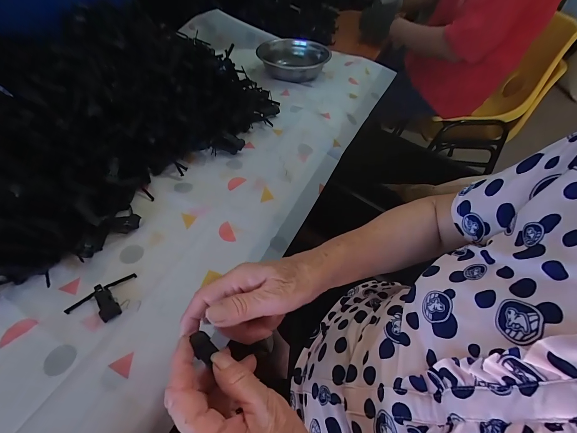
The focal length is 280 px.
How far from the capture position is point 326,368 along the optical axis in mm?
309

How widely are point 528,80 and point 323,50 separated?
0.824 meters

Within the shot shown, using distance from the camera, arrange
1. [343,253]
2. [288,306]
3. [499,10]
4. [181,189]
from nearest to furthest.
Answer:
1. [288,306]
2. [343,253]
3. [181,189]
4. [499,10]

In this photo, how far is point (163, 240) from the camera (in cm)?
42.0

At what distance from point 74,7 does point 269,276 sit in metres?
0.608

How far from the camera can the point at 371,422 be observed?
23.8 cm

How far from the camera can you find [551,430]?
0.144 meters

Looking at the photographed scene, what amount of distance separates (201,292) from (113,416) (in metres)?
0.168

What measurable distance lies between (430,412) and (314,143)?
1.567ft

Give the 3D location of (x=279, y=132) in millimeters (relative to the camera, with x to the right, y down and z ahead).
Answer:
(-20, -187, 610)

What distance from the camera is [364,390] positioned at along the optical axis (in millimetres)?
257

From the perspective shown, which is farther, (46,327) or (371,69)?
(371,69)

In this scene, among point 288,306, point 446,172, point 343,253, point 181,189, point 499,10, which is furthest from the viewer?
point 446,172

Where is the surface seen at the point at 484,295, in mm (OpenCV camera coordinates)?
(155, 62, 218)

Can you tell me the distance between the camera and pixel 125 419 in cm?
27.5

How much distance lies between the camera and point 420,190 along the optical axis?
3.604 ft

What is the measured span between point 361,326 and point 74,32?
65.5cm

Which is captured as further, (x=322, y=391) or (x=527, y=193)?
(x=322, y=391)

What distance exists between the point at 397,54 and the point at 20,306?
3.816 feet

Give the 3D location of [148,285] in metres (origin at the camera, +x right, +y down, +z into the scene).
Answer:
(-0.190, 0.093, 0.372)

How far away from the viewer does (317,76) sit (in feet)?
2.460

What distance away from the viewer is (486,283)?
22.4cm

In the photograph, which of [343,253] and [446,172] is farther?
[446,172]
